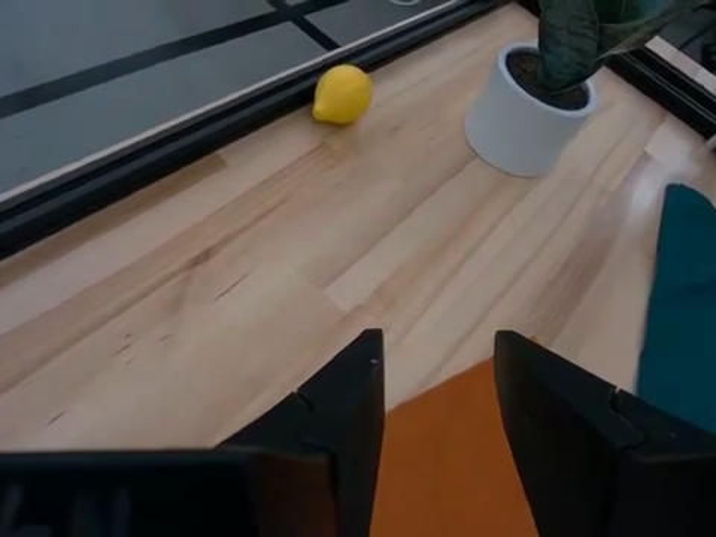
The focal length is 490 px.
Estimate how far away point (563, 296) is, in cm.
38.0
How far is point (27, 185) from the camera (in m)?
0.28
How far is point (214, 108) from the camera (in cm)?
35.4
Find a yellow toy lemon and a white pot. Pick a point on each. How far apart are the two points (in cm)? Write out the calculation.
Yellow toy lemon: pixel (345, 87), depth ≈ 38.3 cm
White pot: pixel (521, 132), depth ≈ 40.5 cm
Offset in the image plane ≈ 14.8 cm
Depth offset = 40.5 - 38.3 = 2.2 cm
Distance = √(offset in the image plane² + depth offset²) = √(14.8² + 2.2²) = 15.0 cm
